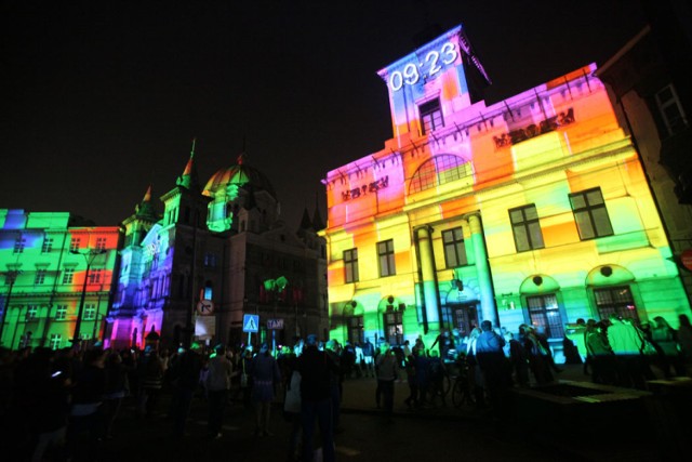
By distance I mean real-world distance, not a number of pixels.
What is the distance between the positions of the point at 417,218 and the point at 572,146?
9122mm

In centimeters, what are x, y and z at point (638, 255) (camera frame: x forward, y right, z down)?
(1509, 1313, 112)

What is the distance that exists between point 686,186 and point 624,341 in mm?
4409

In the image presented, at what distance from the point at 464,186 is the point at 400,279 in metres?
7.01

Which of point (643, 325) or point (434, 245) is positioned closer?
point (643, 325)

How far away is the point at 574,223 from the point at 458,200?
604cm

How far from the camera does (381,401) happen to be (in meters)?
11.6

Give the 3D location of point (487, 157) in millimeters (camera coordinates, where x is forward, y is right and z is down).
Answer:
(20297, 8522, -4441)

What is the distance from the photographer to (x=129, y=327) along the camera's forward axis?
1908 inches

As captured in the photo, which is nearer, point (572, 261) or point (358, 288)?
point (572, 261)

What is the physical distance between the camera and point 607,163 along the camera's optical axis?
16.6 metres

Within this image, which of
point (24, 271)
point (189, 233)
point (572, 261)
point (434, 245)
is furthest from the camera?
point (24, 271)

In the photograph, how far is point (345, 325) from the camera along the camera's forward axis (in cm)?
2333

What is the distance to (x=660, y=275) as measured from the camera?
47.8 feet

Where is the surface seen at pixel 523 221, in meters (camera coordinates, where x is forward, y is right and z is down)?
(18.59, 9.84, -0.54)

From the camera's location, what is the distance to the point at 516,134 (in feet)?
64.6

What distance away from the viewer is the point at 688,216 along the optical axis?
14227 mm

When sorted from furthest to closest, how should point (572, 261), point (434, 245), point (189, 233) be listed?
point (189, 233) > point (434, 245) > point (572, 261)

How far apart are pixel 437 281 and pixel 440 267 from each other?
939mm

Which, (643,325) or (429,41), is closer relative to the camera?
(643,325)

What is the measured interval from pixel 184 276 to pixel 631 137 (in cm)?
4491

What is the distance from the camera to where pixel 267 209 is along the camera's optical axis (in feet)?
200

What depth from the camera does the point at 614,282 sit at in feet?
50.9
